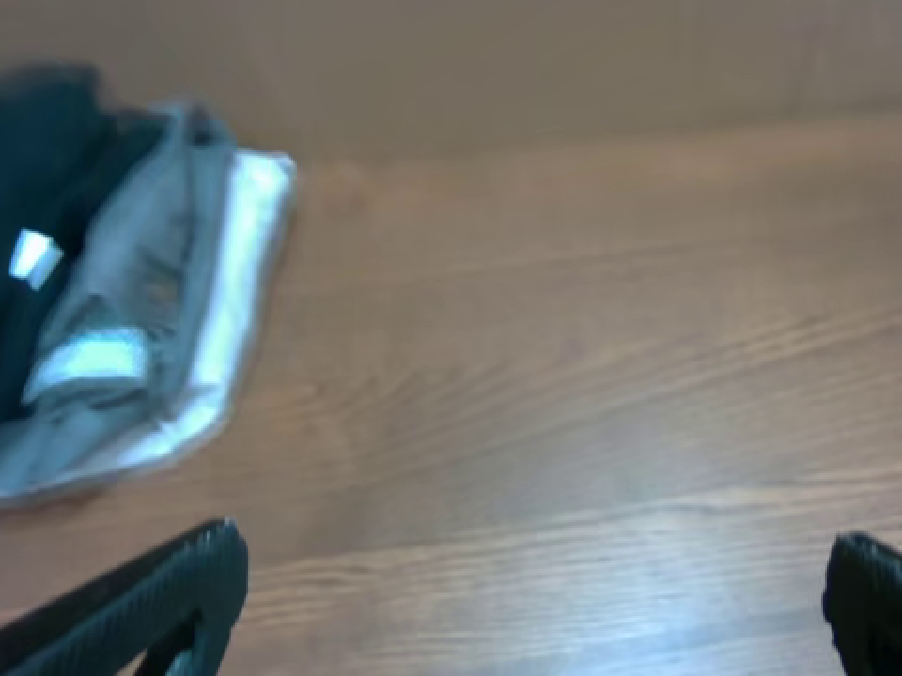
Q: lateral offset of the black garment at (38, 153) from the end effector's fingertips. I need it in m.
Left by 0.282m.

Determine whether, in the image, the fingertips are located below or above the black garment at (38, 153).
Below.

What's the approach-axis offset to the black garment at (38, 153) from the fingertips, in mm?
281mm.

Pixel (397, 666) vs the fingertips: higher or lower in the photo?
Lower.

